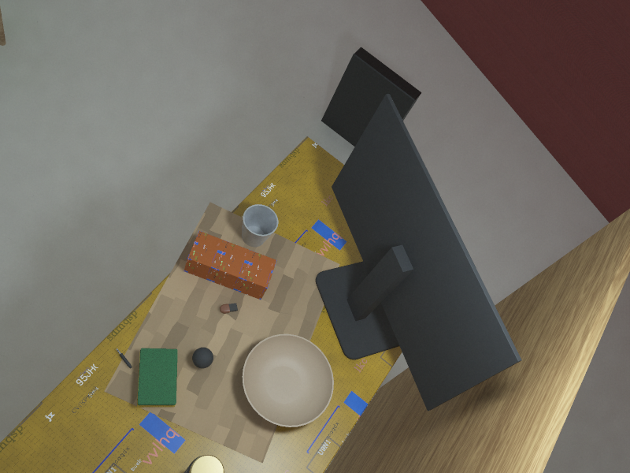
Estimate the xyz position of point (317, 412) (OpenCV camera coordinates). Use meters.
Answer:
(0.006, 0.360, 1.330)

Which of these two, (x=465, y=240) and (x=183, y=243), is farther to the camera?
(x=465, y=240)

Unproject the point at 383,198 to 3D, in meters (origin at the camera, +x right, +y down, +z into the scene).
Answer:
(0.139, -0.078, 1.322)

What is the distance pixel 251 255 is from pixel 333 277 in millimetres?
215

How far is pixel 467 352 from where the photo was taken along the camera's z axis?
45.84 inches

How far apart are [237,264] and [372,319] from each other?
343mm

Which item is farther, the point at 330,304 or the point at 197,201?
the point at 197,201

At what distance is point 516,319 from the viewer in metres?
1.48

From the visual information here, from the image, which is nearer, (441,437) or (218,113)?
(441,437)

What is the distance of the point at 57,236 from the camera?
2367 mm

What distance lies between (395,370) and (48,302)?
50.95 inches

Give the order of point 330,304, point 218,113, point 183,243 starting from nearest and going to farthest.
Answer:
point 330,304 < point 183,243 < point 218,113

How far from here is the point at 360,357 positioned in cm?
144.7

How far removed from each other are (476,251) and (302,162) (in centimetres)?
146.3

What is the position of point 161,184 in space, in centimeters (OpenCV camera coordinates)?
(-61.1, -20.6, 259.1)

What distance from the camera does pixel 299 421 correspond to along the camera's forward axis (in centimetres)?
131.8

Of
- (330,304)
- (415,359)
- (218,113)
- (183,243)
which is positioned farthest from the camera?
(218,113)

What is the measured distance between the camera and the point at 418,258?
1248 millimetres

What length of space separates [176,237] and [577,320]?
5.559ft

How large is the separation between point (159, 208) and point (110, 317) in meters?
0.48

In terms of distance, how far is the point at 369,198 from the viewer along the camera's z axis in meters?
1.37

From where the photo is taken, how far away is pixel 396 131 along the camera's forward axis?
4.040 ft

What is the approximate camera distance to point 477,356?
1.14 metres
